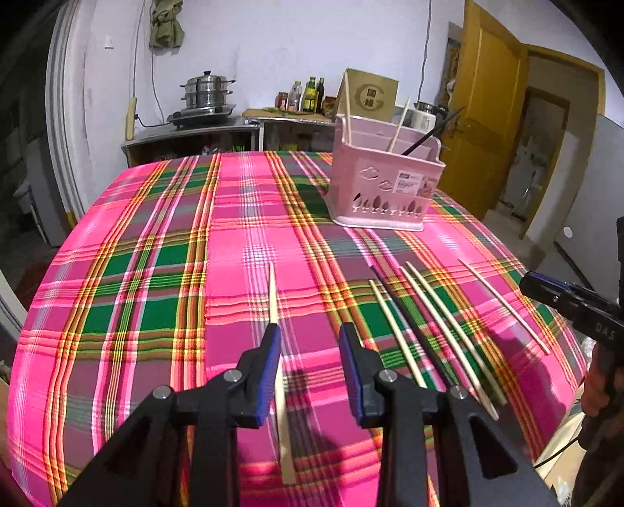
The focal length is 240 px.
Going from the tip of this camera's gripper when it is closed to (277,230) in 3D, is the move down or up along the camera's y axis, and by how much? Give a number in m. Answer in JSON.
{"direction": "up", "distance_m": 0.080}

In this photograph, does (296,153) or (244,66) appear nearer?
(296,153)

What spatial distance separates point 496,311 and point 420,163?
20.9 cm

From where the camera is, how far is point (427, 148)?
0.959 ft

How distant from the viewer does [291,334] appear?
0.19 metres

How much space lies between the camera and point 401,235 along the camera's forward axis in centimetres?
31.5

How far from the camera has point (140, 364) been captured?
0.14 metres

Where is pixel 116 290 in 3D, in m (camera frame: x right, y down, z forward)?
(-0.199, 0.023, 0.189)

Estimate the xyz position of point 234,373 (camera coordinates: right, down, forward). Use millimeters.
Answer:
(-27, 38, 77)

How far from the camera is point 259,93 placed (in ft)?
3.96

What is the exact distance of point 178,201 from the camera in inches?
12.96

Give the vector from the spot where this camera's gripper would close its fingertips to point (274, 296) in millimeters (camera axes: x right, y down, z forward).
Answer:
(-31, -9, 82)

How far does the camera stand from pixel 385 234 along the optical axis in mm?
314

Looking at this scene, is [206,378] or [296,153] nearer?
[206,378]

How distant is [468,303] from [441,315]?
5.5 cm

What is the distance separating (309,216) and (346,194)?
6.2cm

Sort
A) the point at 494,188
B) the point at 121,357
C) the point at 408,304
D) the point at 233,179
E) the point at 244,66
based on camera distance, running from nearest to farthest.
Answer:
1. the point at 121,357
2. the point at 408,304
3. the point at 233,179
4. the point at 244,66
5. the point at 494,188

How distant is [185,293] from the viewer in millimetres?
202

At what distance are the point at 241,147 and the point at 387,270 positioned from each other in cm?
110.2

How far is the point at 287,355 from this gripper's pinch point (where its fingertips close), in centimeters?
5.4

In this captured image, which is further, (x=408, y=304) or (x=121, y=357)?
(x=408, y=304)

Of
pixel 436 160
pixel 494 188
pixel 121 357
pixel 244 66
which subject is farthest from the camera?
pixel 494 188

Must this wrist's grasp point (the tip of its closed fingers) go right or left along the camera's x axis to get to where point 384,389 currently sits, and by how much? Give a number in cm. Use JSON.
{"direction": "right", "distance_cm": 2.5}

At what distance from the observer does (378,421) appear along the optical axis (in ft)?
0.20

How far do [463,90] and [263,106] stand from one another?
131.1 centimetres

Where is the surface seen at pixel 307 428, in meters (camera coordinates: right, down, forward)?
(-0.001, 0.105, 0.132)

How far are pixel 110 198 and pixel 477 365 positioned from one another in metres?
0.61
